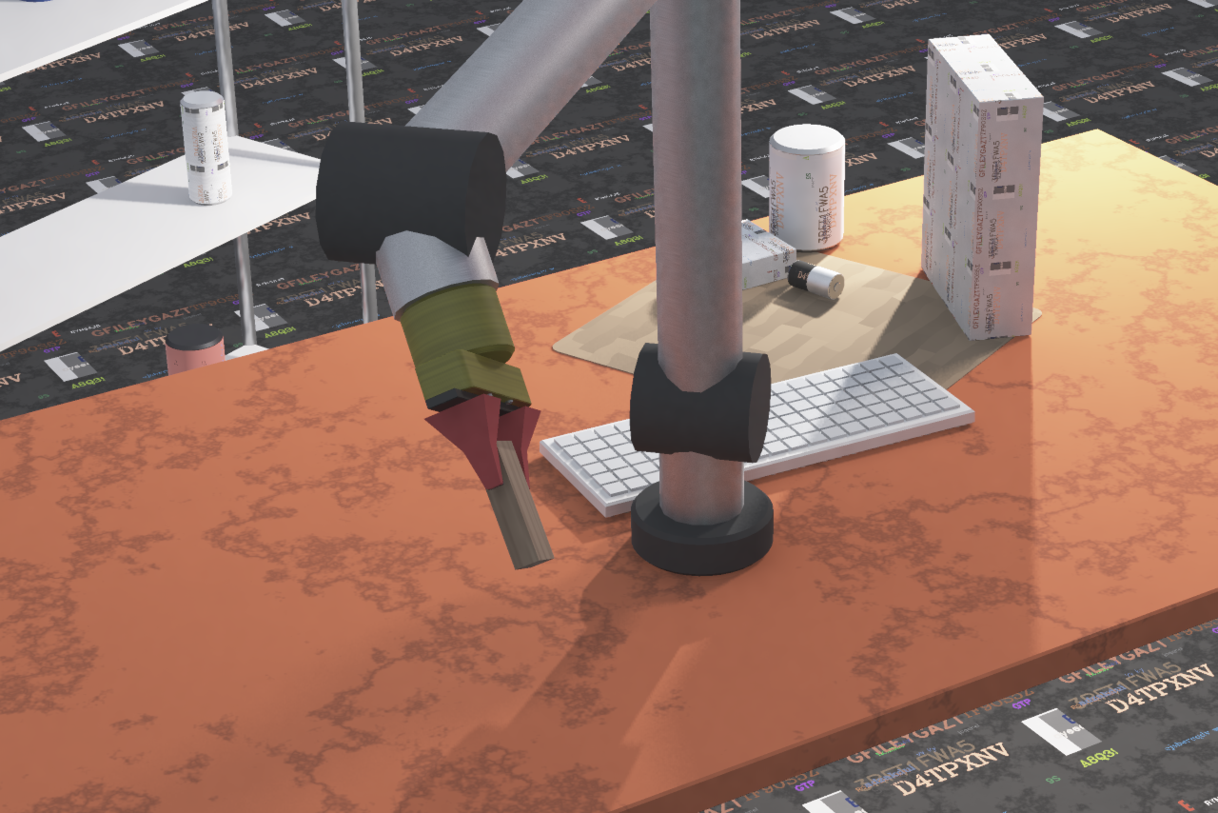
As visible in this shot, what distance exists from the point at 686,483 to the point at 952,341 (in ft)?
1.549

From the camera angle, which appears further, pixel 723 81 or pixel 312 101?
pixel 312 101

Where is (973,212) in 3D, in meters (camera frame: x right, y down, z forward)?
(0.330, -0.175, 2.541)

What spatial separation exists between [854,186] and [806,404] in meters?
2.666

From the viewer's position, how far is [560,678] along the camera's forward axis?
2105mm

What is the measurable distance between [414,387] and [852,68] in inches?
126.59

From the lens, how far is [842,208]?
9.136 ft

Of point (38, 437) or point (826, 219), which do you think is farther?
point (826, 219)

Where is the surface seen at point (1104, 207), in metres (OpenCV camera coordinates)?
(0.506, -0.204, 2.872)

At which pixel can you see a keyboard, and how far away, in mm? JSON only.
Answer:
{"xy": [795, 429], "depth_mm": 2414}

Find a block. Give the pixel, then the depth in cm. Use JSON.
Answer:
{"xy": [518, 513], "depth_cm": 167.4}

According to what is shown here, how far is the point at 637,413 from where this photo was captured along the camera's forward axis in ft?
7.195

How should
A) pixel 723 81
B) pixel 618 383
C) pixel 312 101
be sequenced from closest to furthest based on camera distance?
pixel 723 81
pixel 618 383
pixel 312 101

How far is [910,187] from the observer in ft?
9.611

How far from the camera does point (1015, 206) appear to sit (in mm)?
2543

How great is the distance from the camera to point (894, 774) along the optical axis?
3434 mm

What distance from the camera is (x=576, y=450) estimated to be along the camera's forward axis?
7.834 ft

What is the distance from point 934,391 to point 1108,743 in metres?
1.148

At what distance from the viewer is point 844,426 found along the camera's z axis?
241.6 cm
